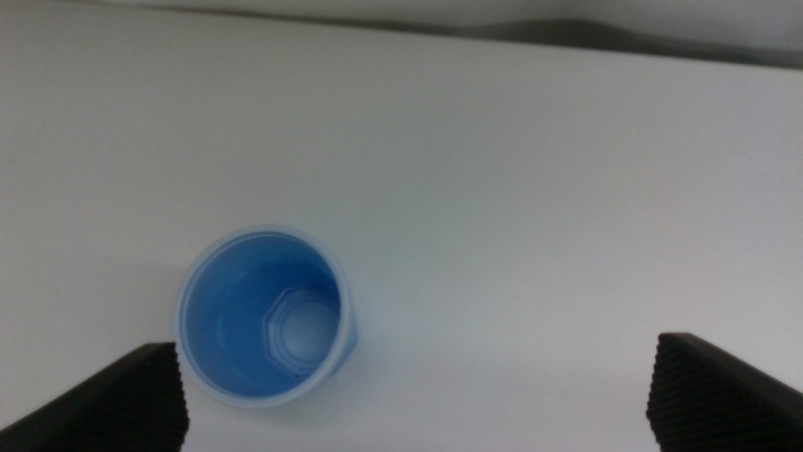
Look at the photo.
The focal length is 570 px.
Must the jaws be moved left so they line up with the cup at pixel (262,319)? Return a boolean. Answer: True
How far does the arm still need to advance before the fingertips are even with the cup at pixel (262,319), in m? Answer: 0.163 metres.
